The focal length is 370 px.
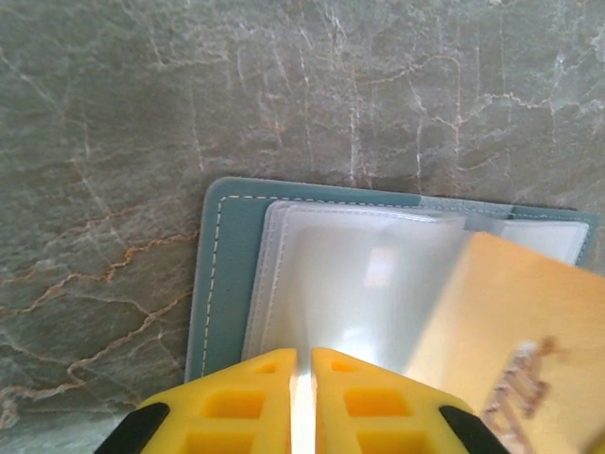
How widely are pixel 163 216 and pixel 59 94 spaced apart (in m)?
0.027

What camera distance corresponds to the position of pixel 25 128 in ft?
0.198

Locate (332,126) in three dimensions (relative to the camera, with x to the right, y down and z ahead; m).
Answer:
(0.008, -0.024, 0.086)

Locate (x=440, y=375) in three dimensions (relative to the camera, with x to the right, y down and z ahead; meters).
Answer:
(0.042, 0.044, 0.109)

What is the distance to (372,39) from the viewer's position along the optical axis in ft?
0.273

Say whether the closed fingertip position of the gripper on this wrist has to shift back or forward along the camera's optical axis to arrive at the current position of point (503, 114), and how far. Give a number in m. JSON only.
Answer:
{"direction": "forward", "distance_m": 0.017}

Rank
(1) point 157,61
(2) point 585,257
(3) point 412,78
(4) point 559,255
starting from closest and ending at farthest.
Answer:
(1) point 157,61, (3) point 412,78, (4) point 559,255, (2) point 585,257

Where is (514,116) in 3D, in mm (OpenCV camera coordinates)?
(67, -34, 113)

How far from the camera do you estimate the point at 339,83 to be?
83 mm

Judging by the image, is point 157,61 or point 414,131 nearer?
point 157,61

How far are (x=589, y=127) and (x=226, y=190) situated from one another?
136mm

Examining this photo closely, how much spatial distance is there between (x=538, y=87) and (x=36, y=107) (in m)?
0.131

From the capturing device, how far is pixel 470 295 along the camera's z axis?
10.6 centimetres

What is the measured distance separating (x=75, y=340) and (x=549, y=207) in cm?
15.7

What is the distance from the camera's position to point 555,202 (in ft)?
0.458

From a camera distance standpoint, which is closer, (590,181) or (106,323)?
(106,323)

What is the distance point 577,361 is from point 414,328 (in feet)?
0.128

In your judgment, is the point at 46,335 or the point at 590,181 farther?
the point at 590,181

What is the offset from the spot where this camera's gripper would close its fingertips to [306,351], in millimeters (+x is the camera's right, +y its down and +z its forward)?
(1, -3, 1)

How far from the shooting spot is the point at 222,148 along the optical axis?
0.250 feet

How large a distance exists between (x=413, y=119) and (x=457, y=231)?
3.4cm

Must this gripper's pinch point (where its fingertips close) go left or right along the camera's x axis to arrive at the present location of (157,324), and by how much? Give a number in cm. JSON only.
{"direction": "left", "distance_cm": 3.2}

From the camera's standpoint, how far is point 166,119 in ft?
0.229

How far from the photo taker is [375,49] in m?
0.084

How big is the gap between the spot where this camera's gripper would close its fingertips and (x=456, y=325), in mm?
48

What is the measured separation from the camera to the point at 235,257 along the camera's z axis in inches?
3.20

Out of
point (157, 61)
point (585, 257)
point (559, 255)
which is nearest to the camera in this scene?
point (157, 61)
